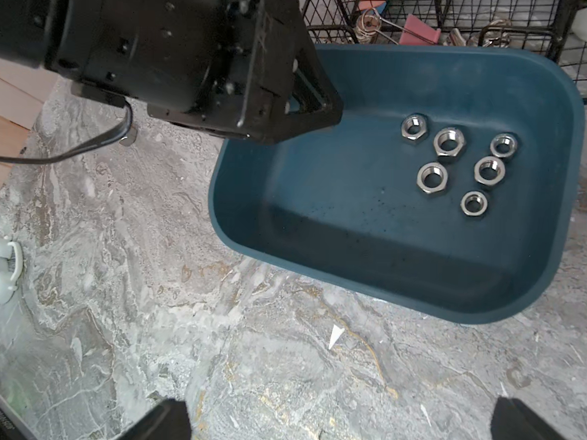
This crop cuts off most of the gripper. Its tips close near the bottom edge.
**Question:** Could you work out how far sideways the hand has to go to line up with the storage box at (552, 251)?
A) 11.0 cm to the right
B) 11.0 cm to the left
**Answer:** A

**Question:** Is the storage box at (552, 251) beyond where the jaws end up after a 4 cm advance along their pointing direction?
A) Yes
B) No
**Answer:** A

